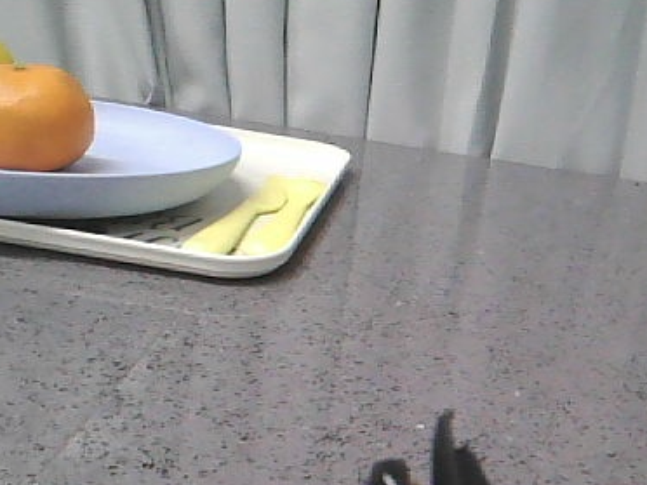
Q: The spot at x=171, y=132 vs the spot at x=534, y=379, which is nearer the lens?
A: The closer one is the spot at x=534, y=379.
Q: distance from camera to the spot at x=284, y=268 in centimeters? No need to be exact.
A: Looks like 45 centimeters.
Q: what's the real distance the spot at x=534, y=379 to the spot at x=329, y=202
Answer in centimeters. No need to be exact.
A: My estimate is 24 centimeters.
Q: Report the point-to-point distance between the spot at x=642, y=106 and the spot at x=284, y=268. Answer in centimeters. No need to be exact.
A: That's roughly 41 centimeters.
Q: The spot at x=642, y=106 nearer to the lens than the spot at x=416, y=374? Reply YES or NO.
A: NO
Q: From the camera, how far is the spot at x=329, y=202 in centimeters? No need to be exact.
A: That's 57 centimeters.
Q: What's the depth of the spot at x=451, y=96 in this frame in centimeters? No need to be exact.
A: It's about 75 centimeters away.
